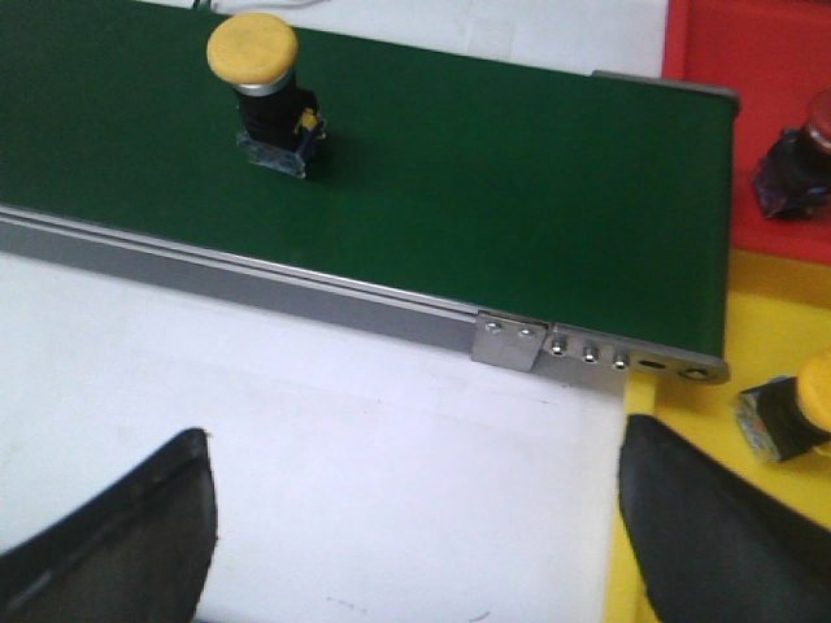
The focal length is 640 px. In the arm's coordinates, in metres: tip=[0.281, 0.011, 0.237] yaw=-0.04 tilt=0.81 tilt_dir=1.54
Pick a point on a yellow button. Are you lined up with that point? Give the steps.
Yellow button: at (795, 413)
Going straight down, the gripper lands at: (434, 558)
Offset right in the image ≈ 0.162 m
Offset up in the image ≈ 0.054 m
Image right, in the arm's axes = (cos(yaw), sin(yaw)) = (cos(-0.04), sin(-0.04)) = (0.999, -0.040)
Image up, in the arm's axes = (-sin(yaw), cos(yaw)) = (0.040, 0.999)
Move = offset right × image right + offset up × image up = 0.162 × (0.999, -0.040) + 0.054 × (0.040, 0.999) = (0.164, 0.047) m
Goal = tip + move = (0.281, 0.011) + (0.164, 0.047) = (0.445, 0.058) m
Length of the move = √(0.164² + 0.047²) = 0.171 m
Lined up (within 0.02 m)? 0.171 ≥ 0.02, so no
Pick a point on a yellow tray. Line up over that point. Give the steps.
Yellow tray: at (708, 434)
Going straight down, the gripper lands at: (434, 558)
Offset right in the image ≈ 0.144 m
Offset up in the image ≈ 0.058 m
Image right, in the arm's axes = (cos(yaw), sin(yaw)) = (cos(-0.04), sin(-0.04)) = (0.999, -0.040)
Image up, in the arm's axes = (-sin(yaw), cos(yaw)) = (0.040, 0.999)
Move = offset right × image right + offset up × image up = 0.144 × (0.999, -0.040) + 0.058 × (0.040, 0.999) = (0.146, 0.052) m
Goal = tip + move = (0.281, 0.011) + (0.146, 0.052) = (0.427, 0.063) m
Length of the move = √(0.146² + 0.052²) = 0.155 m
Lined up already (within 0.02 m)? 0.155 ≥ 0.02, so no
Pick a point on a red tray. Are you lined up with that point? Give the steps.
Red tray: at (768, 77)
Going straight down, the gripper lands at: (434, 558)
Offset right in the image ≈ 0.229 m
Offset up in the image ≈ 0.291 m
Image right, in the arm's axes = (cos(yaw), sin(yaw)) = (cos(-0.04), sin(-0.04)) = (0.999, -0.040)
Image up, in the arm's axes = (-sin(yaw), cos(yaw)) = (0.040, 0.999)
Move = offset right × image right + offset up × image up = 0.229 × (0.999, -0.040) + 0.291 × (0.040, 0.999) = (0.240, 0.282) m
Goal = tip + move = (0.281, 0.011) + (0.240, 0.282) = (0.521, 0.293) m
Length of the move = √(0.240² + 0.282²) = 0.370 m
Lined up (within 0.02 m)? 0.370 ≥ 0.02, so no
